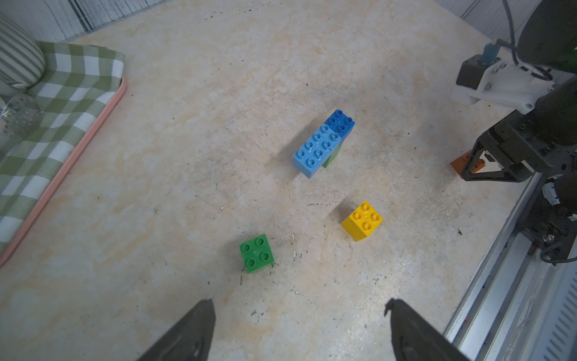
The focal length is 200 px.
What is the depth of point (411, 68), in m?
0.405
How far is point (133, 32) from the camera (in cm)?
36.3
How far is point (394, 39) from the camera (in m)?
0.431
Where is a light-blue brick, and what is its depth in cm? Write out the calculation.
Location: (315, 149)
Opposite edges: (299, 170), (332, 131)
Span in the image = √((332 - 299)² + (170 - 131)²) = 51 px
Real span ≈ 6.6 cm
Depth = focal length × real span / span in the image = 200 × 6.6 / 51 = 25.9 cm
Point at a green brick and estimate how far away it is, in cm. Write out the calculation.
Location: (256, 253)
Opposite edges: (243, 259), (270, 248)
Span in the image = √((270 - 243)² + (259 - 248)²) = 29 px
Real span ≈ 3.1 cm
Depth = focal length × real span / span in the image = 200 × 3.1 / 29 = 21.4 cm
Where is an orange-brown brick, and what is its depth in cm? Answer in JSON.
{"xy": [462, 161], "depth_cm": 32.1}
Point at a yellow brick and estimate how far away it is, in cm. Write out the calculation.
Location: (362, 220)
Opposite edges: (349, 234), (375, 210)
Span in the image = √((375 - 349)² + (234 - 210)²) = 35 px
Real span ≈ 4.4 cm
Depth = focal length × real span / span in the image = 200 × 4.4 / 35 = 25.1 cm
